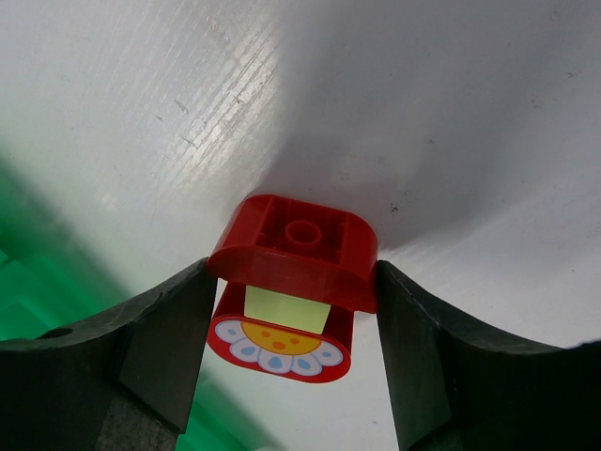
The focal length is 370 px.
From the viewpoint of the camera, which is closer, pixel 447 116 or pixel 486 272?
pixel 447 116

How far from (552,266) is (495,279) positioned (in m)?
0.022

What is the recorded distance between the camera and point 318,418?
0.248m

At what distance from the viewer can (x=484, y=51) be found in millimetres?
109

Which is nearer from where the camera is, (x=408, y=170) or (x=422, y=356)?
(x=422, y=356)

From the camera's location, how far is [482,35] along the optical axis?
10.7 centimetres

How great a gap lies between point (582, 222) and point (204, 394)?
9.43 inches

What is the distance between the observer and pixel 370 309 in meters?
0.132

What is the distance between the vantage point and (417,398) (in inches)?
3.50

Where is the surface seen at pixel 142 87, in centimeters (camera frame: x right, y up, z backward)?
(-6.1, 5.0, -13.5)

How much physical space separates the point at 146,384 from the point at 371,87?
107 mm

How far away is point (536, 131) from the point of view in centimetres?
11.9

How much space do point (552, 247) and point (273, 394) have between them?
0.603 feet

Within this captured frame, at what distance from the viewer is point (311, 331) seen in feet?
0.479

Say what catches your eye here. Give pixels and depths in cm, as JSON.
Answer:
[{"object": "red lego", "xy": [292, 254], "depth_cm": 12.6}]

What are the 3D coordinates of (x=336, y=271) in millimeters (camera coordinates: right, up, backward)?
(10, -16, -125)

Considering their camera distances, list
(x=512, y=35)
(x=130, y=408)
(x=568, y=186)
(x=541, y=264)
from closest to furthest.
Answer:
1. (x=130, y=408)
2. (x=512, y=35)
3. (x=568, y=186)
4. (x=541, y=264)

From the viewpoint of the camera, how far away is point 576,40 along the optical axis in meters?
0.104
